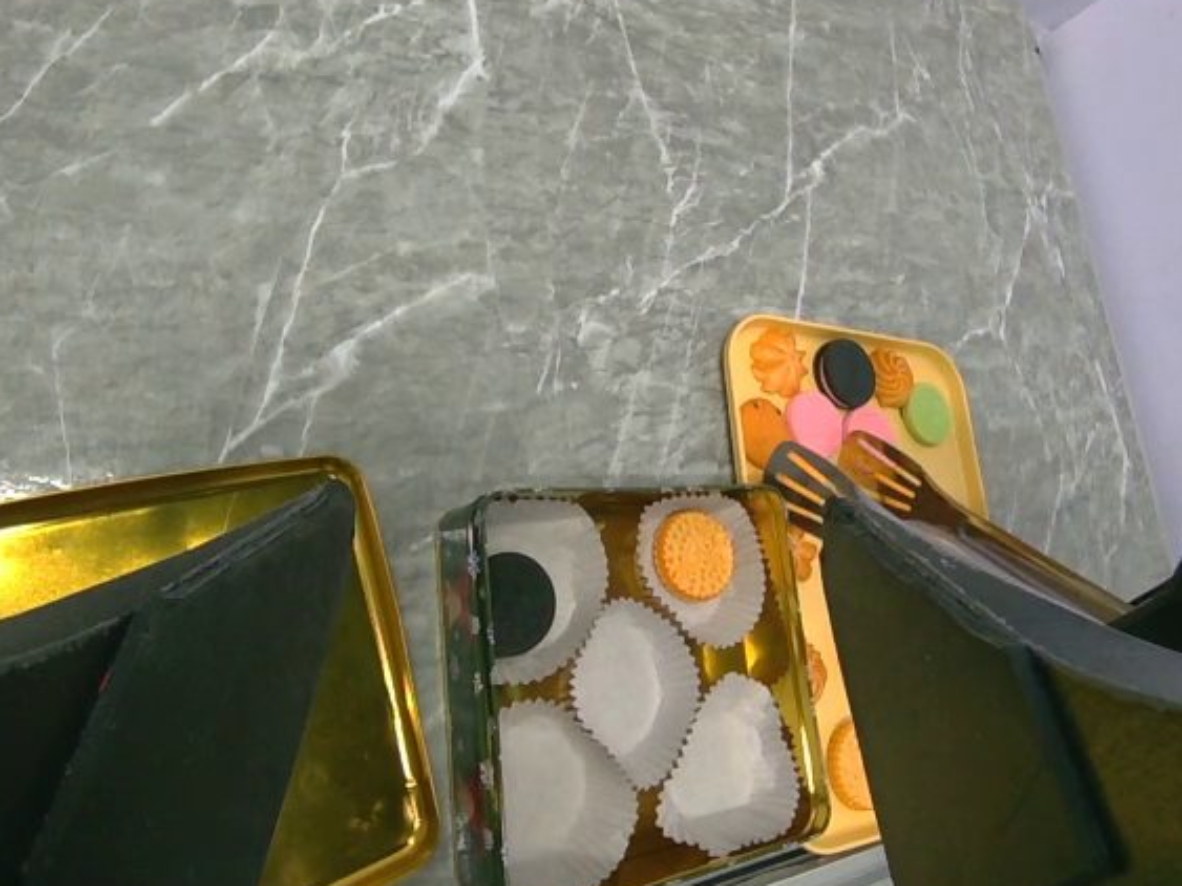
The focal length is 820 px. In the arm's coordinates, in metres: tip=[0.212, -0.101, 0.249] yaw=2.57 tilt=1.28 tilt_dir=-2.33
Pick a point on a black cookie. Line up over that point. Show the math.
Black cookie: pixel (517, 601)
Where the gripper would land: (299, 616)
Error right in the picture ≈ 0.090 m
Error up in the picture ≈ 0.012 m
Picture right, in the arm's axes = (cos(yaw), sin(yaw)) = (cos(2.57), sin(2.57)) = (-0.841, 0.541)
Picture up, in the arm's axes = (-sin(yaw), cos(yaw)) = (-0.541, -0.841)
Move = error right × picture right + error up × picture up = 0.090 × (-0.841, 0.541) + 0.012 × (-0.541, -0.841) = (-0.082, 0.039) m
New position = tip + move = (0.212, -0.101) + (-0.082, 0.039) = (0.130, -0.062) m
Distance to move = √((-0.082)² + 0.039²) = 0.091 m
Lined up before moving (within 0.02 m)? 0.091 ≥ 0.02, so no
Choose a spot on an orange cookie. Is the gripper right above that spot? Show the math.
Orange cookie: pixel (693, 555)
Where the gripper would land: (299, 616)
Error right in the picture ≈ 0.188 m
Error up in the picture ≈ 0.042 m
Picture right, in the arm's axes = (cos(yaw), sin(yaw)) = (cos(2.57), sin(2.57)) = (-0.841, 0.541)
Picture up, in the arm's axes = (-sin(yaw), cos(yaw)) = (-0.541, -0.841)
Move = error right × picture right + error up × picture up = 0.188 × (-0.841, 0.541) + 0.042 × (-0.541, -0.841) = (-0.181, 0.066) m
New position = tip + move = (0.212, -0.101) + (-0.181, 0.066) = (0.031, -0.035) m
Distance to move = √((-0.181)² + 0.066²) = 0.193 m
Lined up (within 0.02 m)? 0.193 ≥ 0.02, so no
